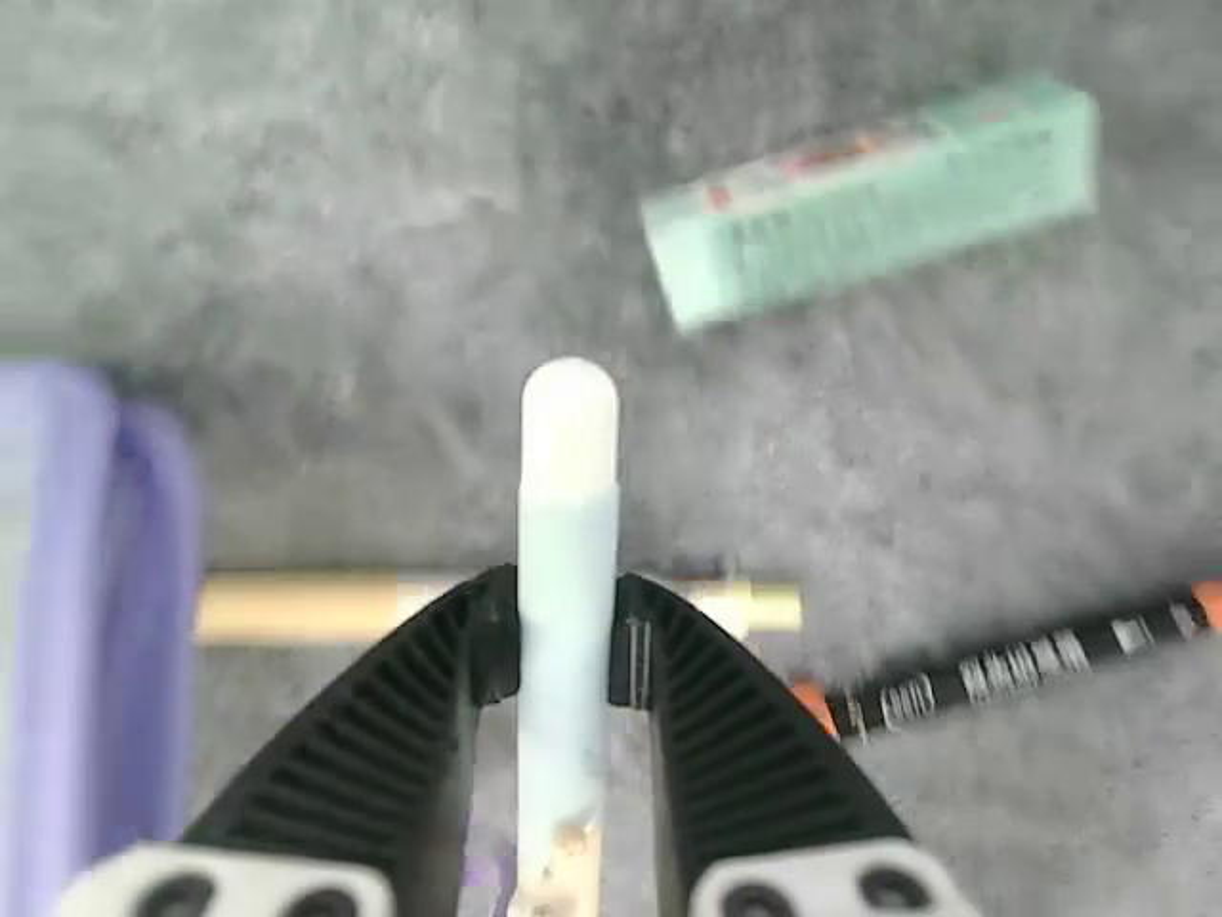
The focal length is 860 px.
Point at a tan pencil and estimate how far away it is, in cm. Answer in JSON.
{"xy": [323, 608], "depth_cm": 16.6}
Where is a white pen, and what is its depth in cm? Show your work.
Location: (568, 533)
Endpoints: (522, 636), (610, 638)
Apparent size = sqrt((610 - 522)^2 + (638 - 636)^2) = 88 px
Actual size ≈ 1.2 cm
Depth = focal length * actual size / apparent size = 860 * 1.2 / 88 = 11.7 cm
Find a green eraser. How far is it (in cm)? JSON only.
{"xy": [871, 199], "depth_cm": 12.1}
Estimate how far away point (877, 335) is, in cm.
14.8
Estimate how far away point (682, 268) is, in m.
0.13
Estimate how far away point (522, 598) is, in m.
0.12
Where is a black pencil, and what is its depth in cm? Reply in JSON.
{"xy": [995, 673], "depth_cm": 17.8}
